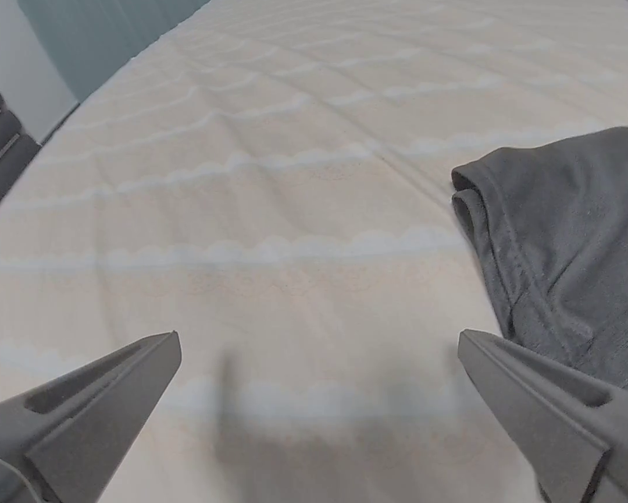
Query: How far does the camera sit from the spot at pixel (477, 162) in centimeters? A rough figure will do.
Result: I'd say 16 cm.
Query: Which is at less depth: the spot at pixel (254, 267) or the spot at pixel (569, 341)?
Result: I'd say the spot at pixel (569, 341).
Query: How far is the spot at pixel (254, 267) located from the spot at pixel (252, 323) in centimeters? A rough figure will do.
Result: 3 cm or so.
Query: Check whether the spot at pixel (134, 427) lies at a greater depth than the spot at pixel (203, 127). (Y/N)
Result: N
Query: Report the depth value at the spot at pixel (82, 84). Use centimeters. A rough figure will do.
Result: Maybe 152 cm.
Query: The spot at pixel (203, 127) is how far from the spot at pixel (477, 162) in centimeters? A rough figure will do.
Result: It comes to 24 cm.
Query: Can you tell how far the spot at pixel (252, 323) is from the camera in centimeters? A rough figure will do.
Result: I'd say 15 cm.
